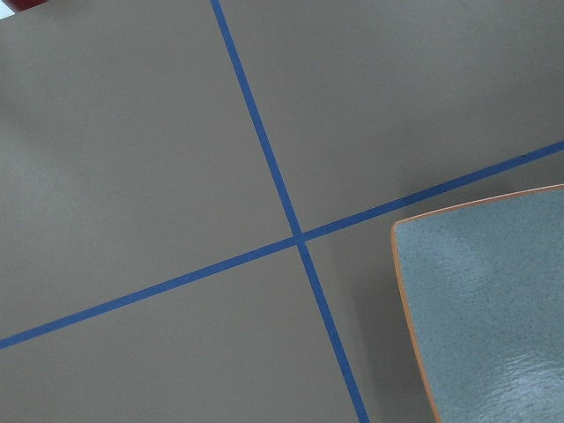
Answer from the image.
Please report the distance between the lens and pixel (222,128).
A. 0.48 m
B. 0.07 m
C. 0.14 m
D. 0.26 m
A
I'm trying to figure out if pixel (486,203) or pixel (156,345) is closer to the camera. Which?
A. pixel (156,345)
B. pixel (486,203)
B
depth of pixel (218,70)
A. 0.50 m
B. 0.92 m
A
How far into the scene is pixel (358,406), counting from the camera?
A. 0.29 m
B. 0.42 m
B
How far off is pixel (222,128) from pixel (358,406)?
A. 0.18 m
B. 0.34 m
B
